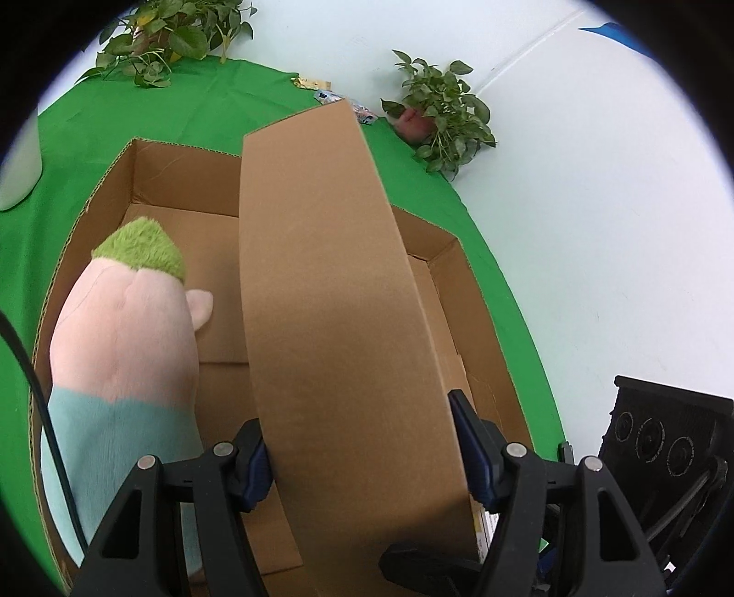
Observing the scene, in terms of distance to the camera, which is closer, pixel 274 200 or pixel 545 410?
pixel 274 200

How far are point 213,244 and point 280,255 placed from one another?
0.694ft

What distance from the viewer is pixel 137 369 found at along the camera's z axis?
9.0cm

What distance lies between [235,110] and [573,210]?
87.6cm

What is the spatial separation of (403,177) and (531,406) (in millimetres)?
641

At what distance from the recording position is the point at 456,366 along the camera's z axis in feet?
1.292

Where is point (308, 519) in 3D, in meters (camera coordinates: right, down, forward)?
(-0.021, 0.068, 0.076)

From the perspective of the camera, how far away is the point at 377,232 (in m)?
0.092

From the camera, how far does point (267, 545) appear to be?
15.3 centimetres

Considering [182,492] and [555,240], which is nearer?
[182,492]

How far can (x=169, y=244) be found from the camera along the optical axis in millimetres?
130

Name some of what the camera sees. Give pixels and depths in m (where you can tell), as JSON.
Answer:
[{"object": "flat brown cardboard box", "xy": [320, 299], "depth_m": 0.089}, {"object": "plush toy", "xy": [123, 348]}, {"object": "green tablecloth", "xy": [183, 101]}, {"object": "large open carton", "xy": [183, 179], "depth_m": 0.213}]

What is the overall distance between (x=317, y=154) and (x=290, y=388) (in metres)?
0.093

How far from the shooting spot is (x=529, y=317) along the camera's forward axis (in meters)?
0.729

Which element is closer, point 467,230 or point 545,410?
point 545,410

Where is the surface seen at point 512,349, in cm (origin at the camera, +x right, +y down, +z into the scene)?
(32.3, 7.1, 58.2)

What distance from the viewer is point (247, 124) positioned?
0.396 metres

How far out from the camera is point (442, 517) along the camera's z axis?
71 millimetres
